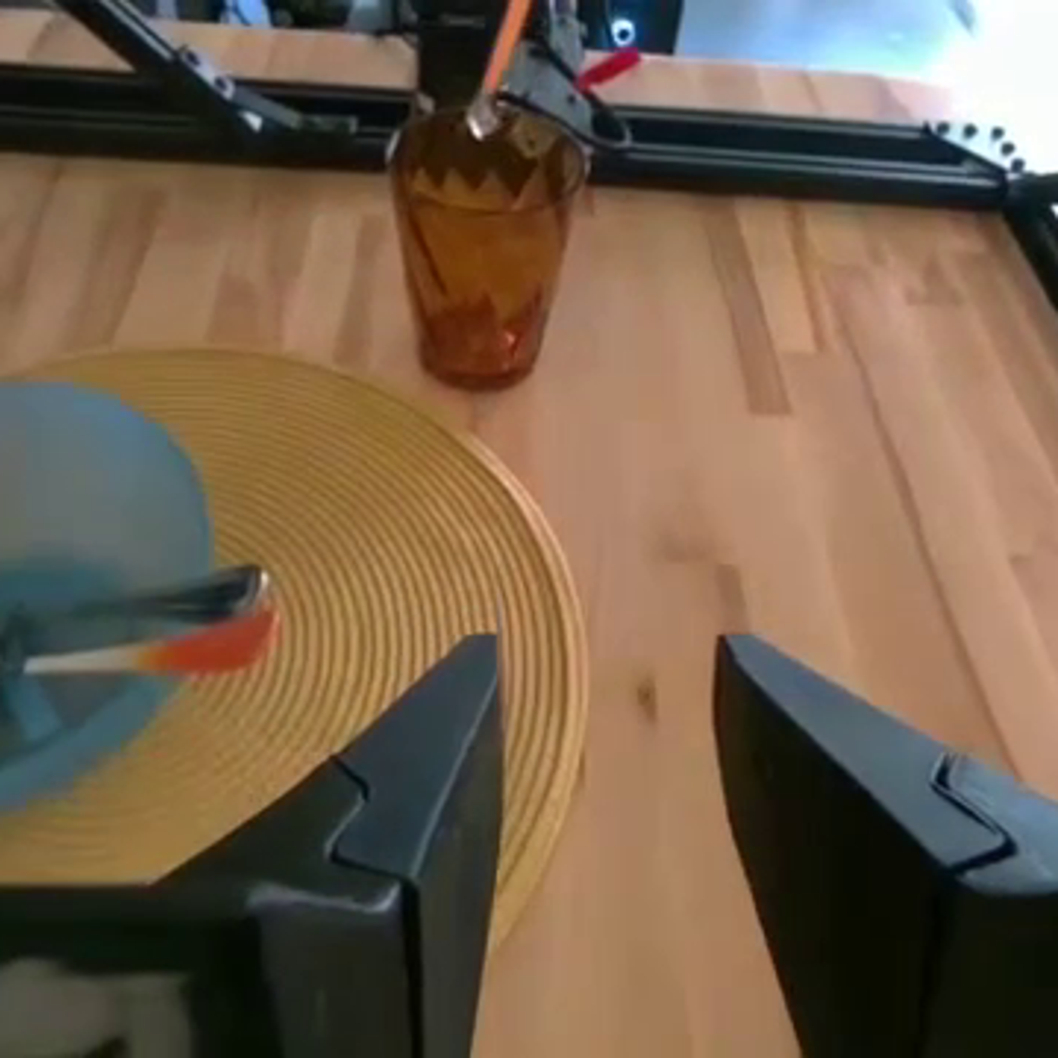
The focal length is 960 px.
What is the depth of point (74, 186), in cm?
56.4
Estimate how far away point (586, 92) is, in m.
0.613
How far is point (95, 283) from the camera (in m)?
0.511
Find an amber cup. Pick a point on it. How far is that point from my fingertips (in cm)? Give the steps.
Where the fingertips would meet: pixel (632, 686), depth ~ 10.9 cm
Amber cup: pixel (506, 218), depth ~ 39.8 cm
Forward = object depth - fingertip depth = 39.8 - 10.9 = 28.9 cm
Right of the fingertips ~ -2.4 cm
Down from the fingertips ~ -14.5 cm
Straight-line distance = sqrt(forward**2 + right**2 + down**2) = sqrt(28.9**2 + (-2.4)**2 + (-14.5)**2) = 32.4 cm
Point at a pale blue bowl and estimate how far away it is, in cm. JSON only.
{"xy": [10, 486], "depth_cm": 37.5}
